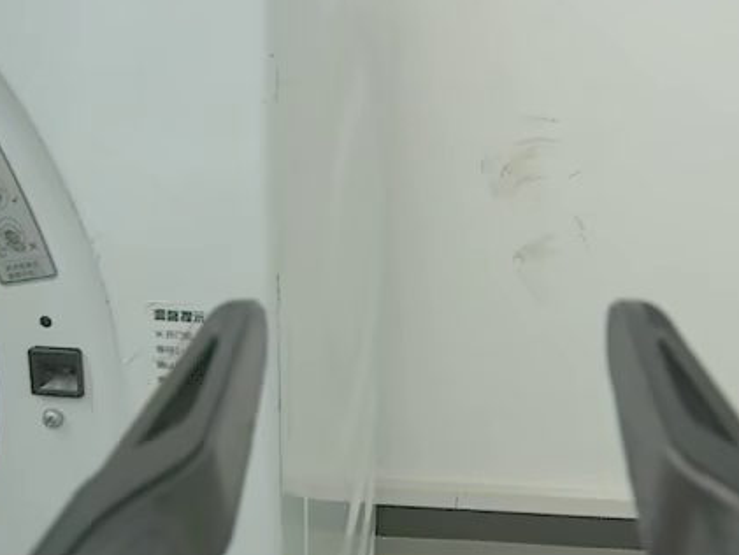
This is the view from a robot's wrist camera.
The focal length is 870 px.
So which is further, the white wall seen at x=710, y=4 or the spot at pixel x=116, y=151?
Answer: The white wall seen at x=710, y=4, I'd say.
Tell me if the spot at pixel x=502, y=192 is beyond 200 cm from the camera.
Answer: no
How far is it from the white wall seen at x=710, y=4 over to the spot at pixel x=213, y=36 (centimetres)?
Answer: It's about 68.8 cm.
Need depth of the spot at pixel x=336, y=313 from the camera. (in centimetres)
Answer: Around 49.7 cm.
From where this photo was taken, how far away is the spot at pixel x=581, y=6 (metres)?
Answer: Estimated at 0.854 m.
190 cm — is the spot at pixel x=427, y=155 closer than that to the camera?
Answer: yes
